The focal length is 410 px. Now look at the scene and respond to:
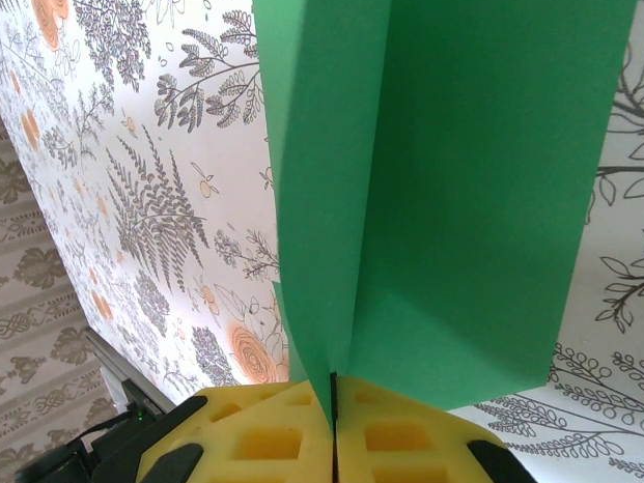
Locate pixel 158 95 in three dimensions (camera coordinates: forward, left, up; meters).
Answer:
(0.182, 0.074, 0.065)

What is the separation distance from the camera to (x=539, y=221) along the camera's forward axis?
0.078 m

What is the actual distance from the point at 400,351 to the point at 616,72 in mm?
80

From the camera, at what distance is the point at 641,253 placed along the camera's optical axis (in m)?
0.069

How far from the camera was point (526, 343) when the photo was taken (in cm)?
9.0

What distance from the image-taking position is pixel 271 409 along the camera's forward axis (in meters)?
0.073

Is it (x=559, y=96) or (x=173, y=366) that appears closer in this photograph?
(x=559, y=96)

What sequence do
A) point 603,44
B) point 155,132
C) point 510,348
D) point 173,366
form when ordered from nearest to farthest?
1. point 603,44
2. point 510,348
3. point 155,132
4. point 173,366

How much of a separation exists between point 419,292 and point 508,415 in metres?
0.039

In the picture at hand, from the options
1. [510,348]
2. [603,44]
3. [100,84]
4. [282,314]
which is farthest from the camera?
[100,84]

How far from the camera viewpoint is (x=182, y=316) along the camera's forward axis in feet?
0.883

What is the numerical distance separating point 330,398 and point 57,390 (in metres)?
0.772

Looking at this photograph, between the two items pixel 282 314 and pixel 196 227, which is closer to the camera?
pixel 282 314

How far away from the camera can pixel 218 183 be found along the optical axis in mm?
170

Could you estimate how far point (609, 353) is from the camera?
7.9 centimetres

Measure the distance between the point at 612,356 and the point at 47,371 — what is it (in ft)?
2.599

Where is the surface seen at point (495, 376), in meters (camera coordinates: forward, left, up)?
(0.098, -0.042, -0.033)

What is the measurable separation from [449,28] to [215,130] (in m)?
0.103

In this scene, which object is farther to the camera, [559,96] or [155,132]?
[155,132]

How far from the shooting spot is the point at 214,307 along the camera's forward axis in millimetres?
222

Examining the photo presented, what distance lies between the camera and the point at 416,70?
0.085 meters

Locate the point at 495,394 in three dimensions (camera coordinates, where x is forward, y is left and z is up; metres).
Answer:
(0.100, -0.043, -0.038)
